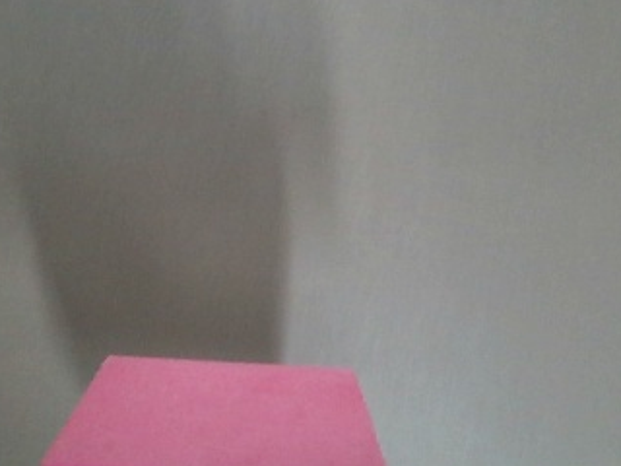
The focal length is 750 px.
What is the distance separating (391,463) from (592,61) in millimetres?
142

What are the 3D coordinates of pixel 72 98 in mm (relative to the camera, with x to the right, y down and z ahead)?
(-71, -40, 221)

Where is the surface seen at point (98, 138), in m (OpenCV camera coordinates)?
(-0.064, -0.028, 0.224)

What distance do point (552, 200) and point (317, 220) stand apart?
7.4 centimetres

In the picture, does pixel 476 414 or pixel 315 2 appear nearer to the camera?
pixel 315 2

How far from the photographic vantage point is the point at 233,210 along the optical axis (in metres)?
0.231

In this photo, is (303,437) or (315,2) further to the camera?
(315,2)

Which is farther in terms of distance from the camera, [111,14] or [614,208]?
[614,208]

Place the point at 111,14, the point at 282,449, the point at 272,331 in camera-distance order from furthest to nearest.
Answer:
1. the point at 272,331
2. the point at 111,14
3. the point at 282,449

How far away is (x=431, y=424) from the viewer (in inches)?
9.77

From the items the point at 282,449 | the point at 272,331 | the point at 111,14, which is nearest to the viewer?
the point at 282,449

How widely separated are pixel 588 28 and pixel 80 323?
18.0 cm

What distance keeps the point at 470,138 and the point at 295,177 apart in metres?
0.055

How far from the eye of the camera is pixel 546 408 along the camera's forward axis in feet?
0.823

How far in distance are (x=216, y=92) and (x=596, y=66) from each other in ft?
0.379

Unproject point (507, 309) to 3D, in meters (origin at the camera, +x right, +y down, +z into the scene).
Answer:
(0.063, 0.025, 0.244)

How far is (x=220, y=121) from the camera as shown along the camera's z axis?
226mm

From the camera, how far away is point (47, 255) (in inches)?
8.99

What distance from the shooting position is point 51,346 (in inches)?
9.18

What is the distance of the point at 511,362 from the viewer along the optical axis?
0.811ft

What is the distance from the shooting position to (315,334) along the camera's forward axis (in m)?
0.240

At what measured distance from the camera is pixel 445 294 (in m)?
0.241

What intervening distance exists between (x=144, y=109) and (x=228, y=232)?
4.5 centimetres
